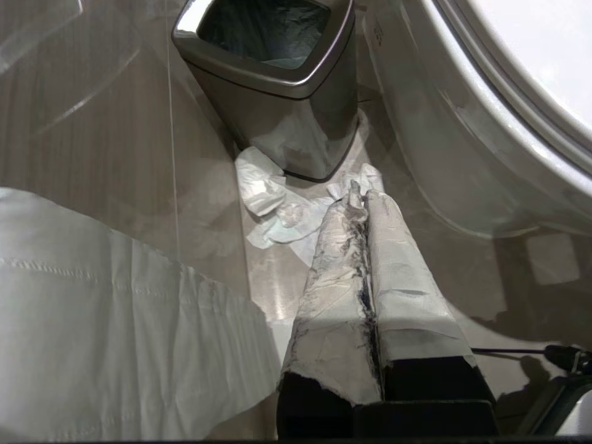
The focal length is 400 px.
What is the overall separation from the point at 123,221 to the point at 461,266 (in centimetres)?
54.3

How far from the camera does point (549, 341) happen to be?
1.987 ft

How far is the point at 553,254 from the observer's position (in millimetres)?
652

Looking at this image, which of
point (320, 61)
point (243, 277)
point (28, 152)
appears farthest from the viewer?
point (243, 277)

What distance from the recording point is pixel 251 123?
646 millimetres

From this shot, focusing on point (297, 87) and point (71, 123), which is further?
point (297, 87)

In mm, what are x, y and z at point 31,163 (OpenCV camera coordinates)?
(-163, -36, 258)

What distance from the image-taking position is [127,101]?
387mm

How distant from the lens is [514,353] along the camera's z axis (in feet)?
2.00

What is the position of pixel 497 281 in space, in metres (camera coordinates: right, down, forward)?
(0.342, 0.101, 0.652)

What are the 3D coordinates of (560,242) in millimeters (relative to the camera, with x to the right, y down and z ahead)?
(457, 34, 655)

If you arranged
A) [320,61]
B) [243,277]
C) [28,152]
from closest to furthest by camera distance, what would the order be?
1. [28,152]
2. [320,61]
3. [243,277]

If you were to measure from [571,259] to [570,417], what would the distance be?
349 millimetres

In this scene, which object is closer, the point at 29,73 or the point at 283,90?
the point at 29,73

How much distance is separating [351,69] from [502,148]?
0.34 metres

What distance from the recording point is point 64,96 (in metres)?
0.30

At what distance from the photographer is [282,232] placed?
72.4 cm

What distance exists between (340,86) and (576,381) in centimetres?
48.1

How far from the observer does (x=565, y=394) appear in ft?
1.35

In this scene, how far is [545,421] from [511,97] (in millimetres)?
346

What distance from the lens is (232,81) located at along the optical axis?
0.55 m

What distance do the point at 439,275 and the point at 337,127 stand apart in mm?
304

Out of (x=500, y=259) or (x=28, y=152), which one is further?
(x=500, y=259)
